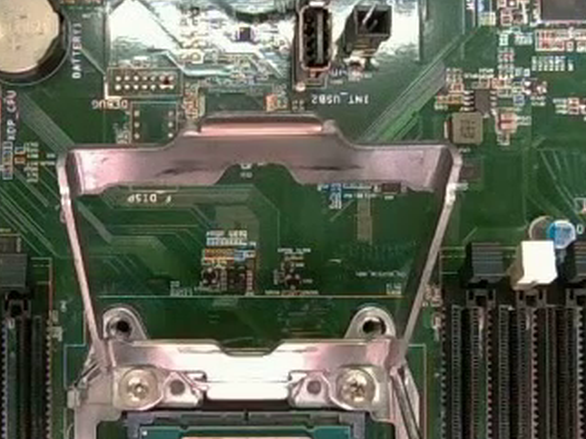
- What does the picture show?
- It shows a close-up of a green computer motherboard with an open metal retention frame above a processor socket.
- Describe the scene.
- A green circuit board fills the view, with a raised silver metal frame in the middle and part of a socket at the bottom edge. Black slots run along both lower sides, one with a white latch on the right. A round coin battery sits in the top left corner, and a USB port is near the top.
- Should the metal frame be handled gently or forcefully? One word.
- Gently
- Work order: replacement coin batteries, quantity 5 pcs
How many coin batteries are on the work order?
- The work order lists 5 pcs.
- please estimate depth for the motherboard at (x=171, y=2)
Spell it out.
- sixteen centimetres
